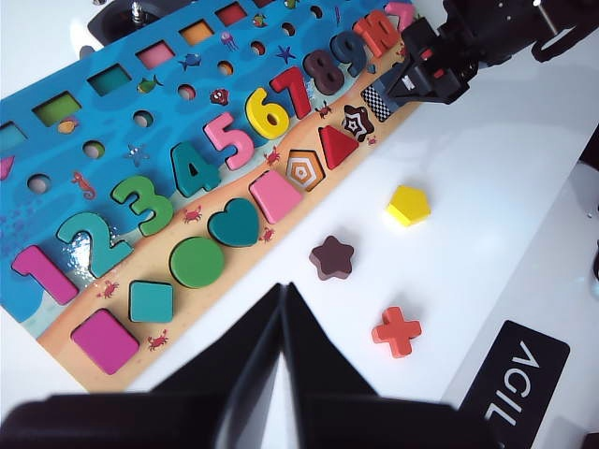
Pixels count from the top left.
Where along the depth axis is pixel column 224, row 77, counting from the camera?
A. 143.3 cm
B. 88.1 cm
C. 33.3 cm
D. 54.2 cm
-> C
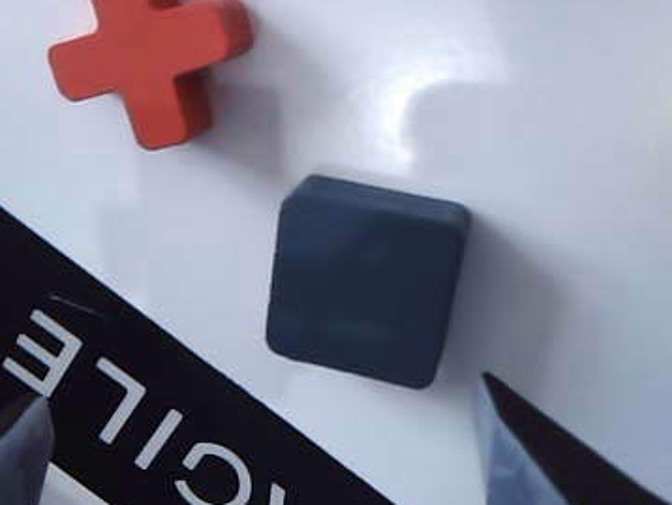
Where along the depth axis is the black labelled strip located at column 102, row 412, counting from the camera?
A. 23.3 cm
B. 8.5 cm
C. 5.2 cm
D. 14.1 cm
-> A
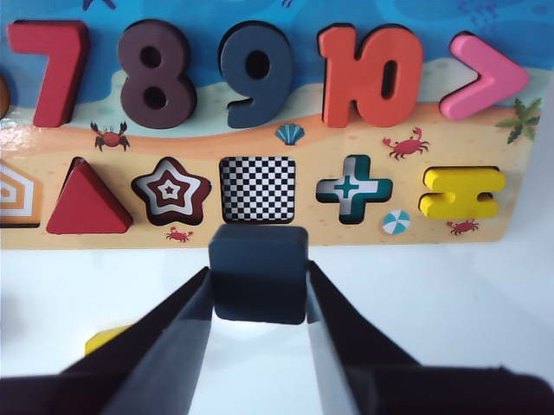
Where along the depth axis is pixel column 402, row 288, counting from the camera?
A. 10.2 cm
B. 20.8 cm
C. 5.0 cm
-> B
